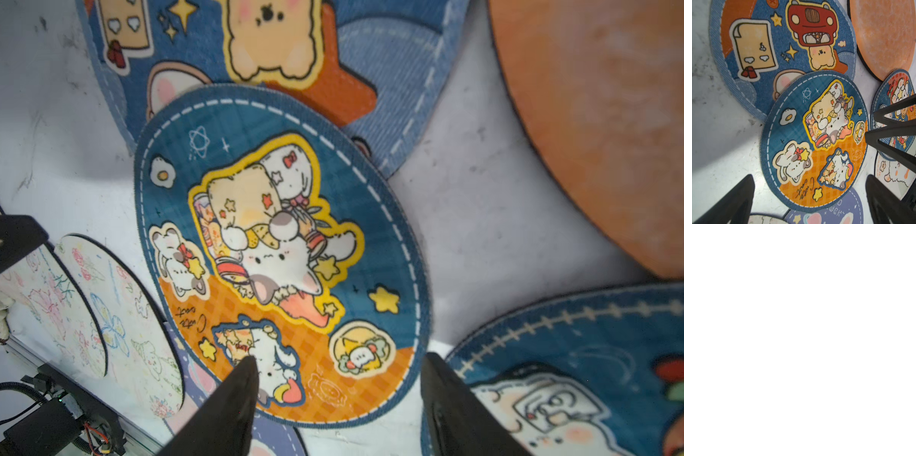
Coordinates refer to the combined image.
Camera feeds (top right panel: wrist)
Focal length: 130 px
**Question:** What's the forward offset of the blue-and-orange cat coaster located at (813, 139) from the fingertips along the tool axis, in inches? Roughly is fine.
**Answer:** 3 inches.

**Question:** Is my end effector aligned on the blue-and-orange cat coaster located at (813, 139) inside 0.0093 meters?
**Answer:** No.

